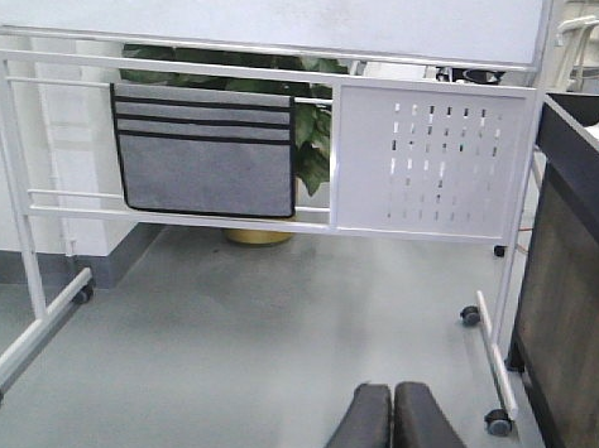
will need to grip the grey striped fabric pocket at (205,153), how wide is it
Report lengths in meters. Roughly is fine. About 0.41 m.
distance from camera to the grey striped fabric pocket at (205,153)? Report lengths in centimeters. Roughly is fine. Approximately 146 cm.
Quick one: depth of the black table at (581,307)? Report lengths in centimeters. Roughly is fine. Maybe 123 cm.
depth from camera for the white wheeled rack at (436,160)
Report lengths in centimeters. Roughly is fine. I'd say 148 cm.
